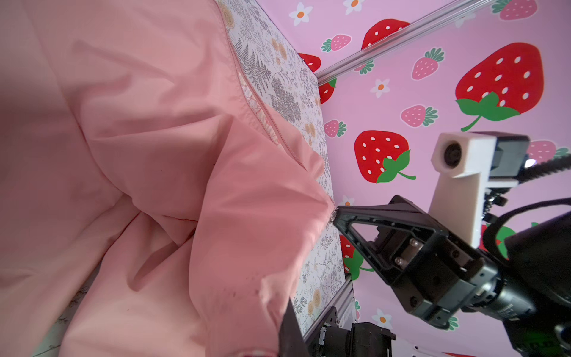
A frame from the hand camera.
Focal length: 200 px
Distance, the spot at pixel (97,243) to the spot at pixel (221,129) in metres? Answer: 0.142 m
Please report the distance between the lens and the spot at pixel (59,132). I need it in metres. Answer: 0.152 m
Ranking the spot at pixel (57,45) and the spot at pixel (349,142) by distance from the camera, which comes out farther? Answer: the spot at pixel (349,142)
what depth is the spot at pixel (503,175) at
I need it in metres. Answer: 0.152 m
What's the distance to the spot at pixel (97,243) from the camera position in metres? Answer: 0.159 m
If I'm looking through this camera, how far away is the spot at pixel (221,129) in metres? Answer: 0.218 m
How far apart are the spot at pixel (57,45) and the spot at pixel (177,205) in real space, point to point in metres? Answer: 0.139 m
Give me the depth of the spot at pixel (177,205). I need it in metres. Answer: 0.185 m
